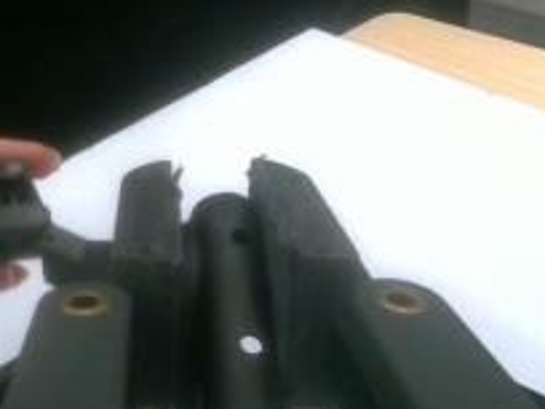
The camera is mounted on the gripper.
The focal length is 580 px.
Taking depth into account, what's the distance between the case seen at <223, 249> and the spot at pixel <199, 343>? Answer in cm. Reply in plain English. As the crow flies, the case seen at <223, 249> to the spot at pixel <199, 343> is 1.6cm.
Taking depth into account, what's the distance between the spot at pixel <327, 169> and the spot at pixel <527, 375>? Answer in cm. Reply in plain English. As the crow flies, the spot at pixel <327, 169> to the spot at pixel <527, 375> is 17.8cm.
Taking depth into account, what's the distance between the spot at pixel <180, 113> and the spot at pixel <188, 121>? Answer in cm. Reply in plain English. As the crow flies, the spot at pixel <180, 113> to the spot at pixel <188, 121> is 1.8cm.
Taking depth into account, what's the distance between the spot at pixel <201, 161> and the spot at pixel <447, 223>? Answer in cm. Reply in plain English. As the crow flies, the spot at pixel <201, 161> to the spot at pixel <447, 223> is 17.9cm.
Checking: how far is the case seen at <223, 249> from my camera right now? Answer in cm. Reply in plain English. Looking through the camera, the case seen at <223, 249> is about 9.5cm away.
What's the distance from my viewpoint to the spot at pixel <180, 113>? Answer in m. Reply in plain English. The depth of the spot at pixel <180, 113> is 0.501m.
